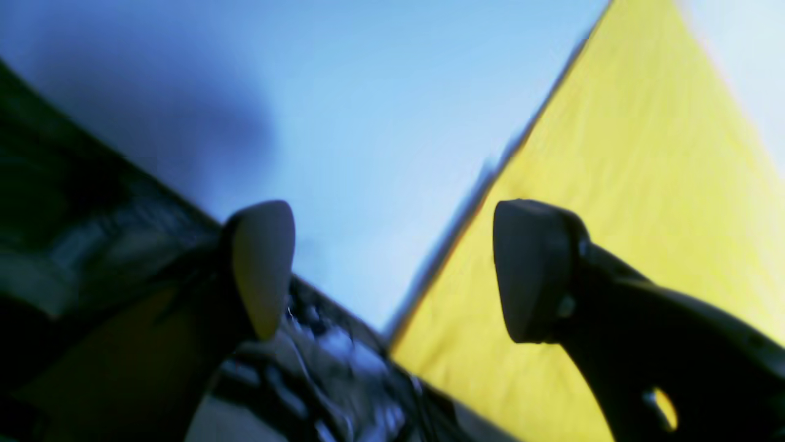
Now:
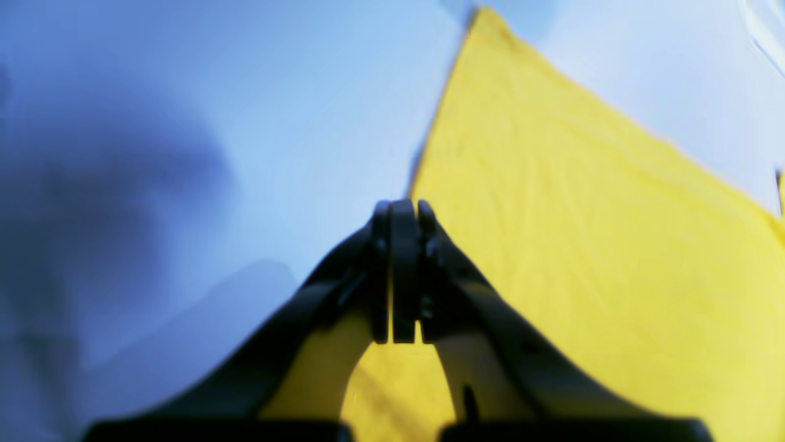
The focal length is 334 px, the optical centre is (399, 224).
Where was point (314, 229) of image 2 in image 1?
[494, 81]
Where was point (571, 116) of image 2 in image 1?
[691, 77]
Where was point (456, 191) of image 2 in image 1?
[594, 96]
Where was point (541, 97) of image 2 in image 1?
[671, 54]
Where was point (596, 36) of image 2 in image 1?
[725, 24]
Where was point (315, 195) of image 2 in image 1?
[499, 58]
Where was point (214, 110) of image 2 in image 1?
out of view
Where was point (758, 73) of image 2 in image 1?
out of view
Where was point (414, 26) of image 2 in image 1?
out of view
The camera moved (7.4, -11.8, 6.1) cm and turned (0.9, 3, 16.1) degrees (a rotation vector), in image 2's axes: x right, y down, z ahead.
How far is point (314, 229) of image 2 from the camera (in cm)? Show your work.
Match in image 1: (494, 81)
Lens distortion: small
Without the rotation = (494, 81) rotated by (-0.9, -3, -16.1) degrees = (433, 71)
Disparity in y = 71 - 229 = -158 px
Pixels from centre = 71 - 224 = -153 px
Depth = (focal length * move down - pixels from centre * move ahead) / disparity = (334 * (-11.8) - (-153) * 6.1) / (-158) = (-3941.2 - (-933.3)) / (-158) = -3007.9 / (-158) = 19.0 cm
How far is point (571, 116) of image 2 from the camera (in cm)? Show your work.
Match in image 1: (691, 77)
Lens distortion: small
Without the rotation = (691, 77) rotated by (-0.9, -3, -16.1) degrees = (611, 20)
Disparity in y = 20 - 116 = -96 px
Pixels from centre = 20 - 224 = -204 px
Depth = (focal length * move down - pixels from centre * move ahead) / disparity = (334 * (-11.8) - (-204) * 6.1) / (-96) = (-3941.2 - (-1244.4)) / (-96) = -2696.8 / (-96) = 28.1 cm
